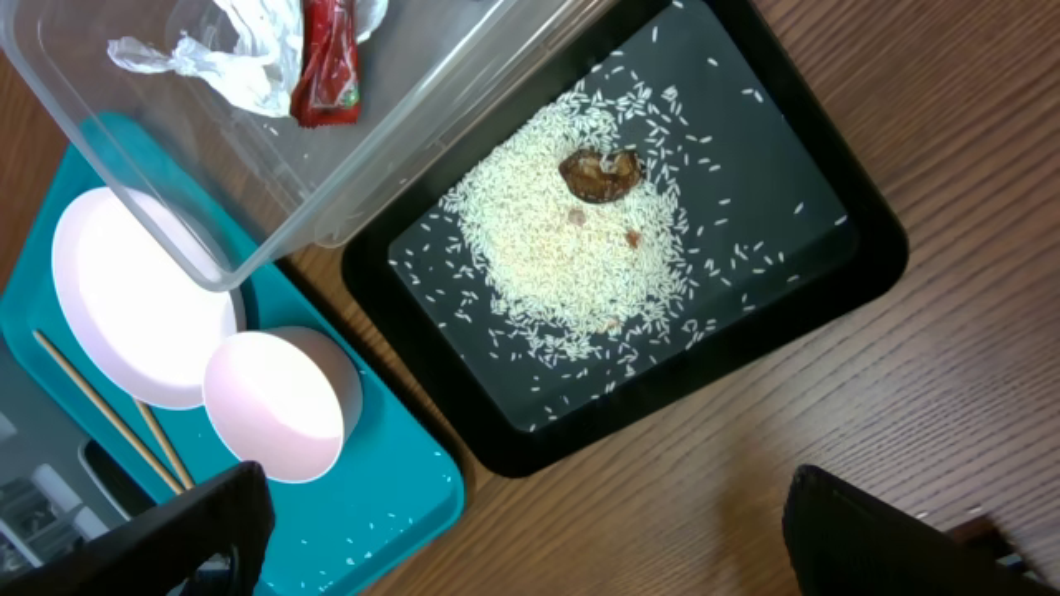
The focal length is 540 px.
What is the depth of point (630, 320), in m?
0.333
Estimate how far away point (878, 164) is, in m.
0.272
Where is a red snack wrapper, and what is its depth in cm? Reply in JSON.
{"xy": [325, 98], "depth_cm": 31.9}
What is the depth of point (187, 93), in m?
0.379
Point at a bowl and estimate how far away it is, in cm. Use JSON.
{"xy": [282, 383], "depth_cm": 41.9}
